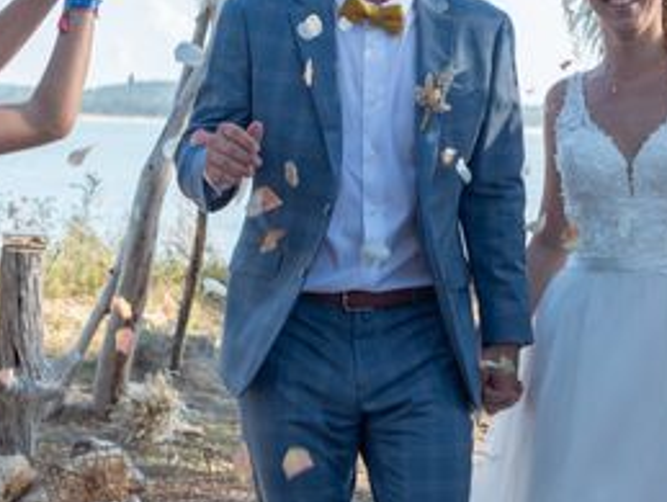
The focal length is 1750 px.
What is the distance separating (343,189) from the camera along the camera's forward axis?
14.5 feet

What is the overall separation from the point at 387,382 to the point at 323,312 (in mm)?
235

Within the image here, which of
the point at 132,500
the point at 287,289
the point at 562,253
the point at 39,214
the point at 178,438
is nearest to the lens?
the point at 287,289

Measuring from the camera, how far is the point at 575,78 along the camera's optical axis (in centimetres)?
516

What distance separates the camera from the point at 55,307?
13536 millimetres

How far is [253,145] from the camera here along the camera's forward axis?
4.15 meters

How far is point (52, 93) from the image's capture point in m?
3.70

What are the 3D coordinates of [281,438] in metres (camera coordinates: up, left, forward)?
(-0.46, 0.12, 4.33)

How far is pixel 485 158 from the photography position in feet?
14.9

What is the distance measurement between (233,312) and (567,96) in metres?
1.29

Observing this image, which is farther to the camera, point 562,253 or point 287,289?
point 562,253

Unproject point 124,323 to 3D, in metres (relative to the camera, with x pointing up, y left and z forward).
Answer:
(-0.40, 1.15, 9.85)

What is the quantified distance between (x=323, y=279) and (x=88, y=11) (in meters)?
1.01

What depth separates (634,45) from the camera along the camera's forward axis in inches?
195

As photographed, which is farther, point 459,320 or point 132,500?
point 132,500

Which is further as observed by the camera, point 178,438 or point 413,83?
point 178,438

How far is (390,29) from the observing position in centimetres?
451

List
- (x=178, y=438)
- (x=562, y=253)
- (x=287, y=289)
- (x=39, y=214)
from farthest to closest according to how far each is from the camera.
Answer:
1. (x=39, y=214)
2. (x=178, y=438)
3. (x=562, y=253)
4. (x=287, y=289)

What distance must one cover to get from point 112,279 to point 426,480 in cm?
600

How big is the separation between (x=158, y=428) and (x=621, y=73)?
200 inches

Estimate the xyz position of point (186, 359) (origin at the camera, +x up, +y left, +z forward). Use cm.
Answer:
(-72, 97, 1180)

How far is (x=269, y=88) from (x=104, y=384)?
5.87 m

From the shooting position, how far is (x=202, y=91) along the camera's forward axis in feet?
14.9
